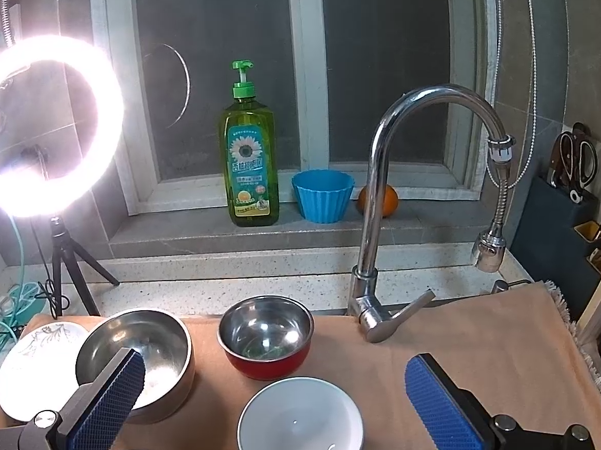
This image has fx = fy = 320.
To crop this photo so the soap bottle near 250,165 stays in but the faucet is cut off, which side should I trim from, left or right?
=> Right.
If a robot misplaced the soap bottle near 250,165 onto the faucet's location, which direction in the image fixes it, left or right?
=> Left.
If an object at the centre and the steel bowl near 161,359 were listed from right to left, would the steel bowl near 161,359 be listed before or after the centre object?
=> After.
